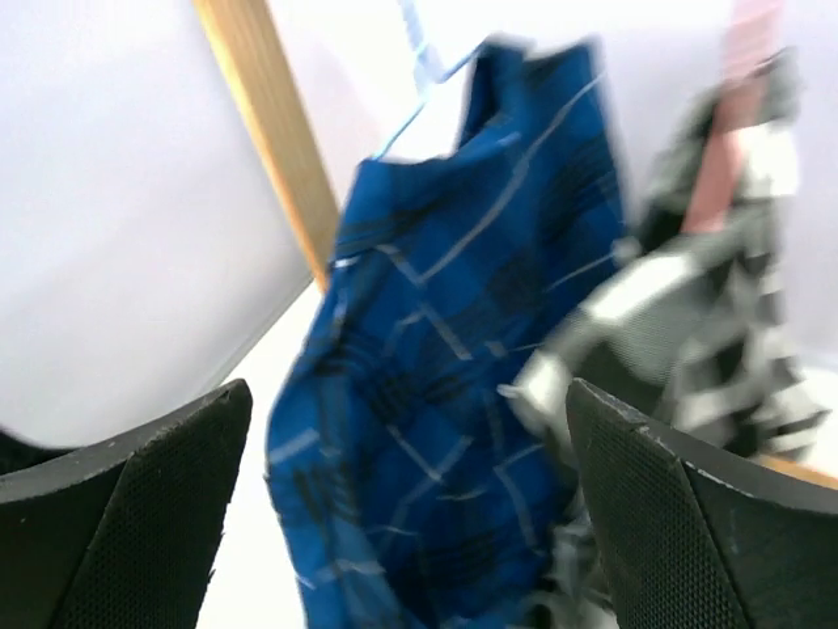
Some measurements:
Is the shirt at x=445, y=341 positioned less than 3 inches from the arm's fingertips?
No

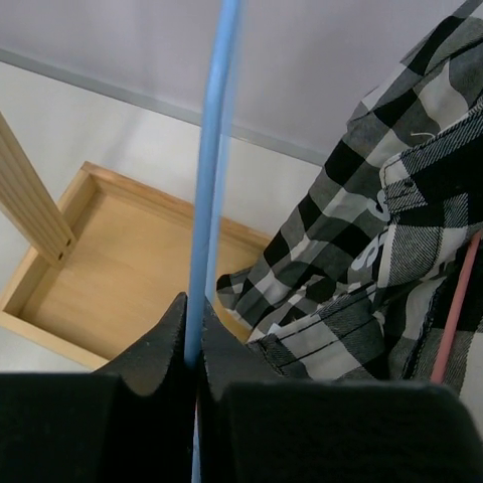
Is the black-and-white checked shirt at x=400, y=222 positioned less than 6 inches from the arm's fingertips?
Yes

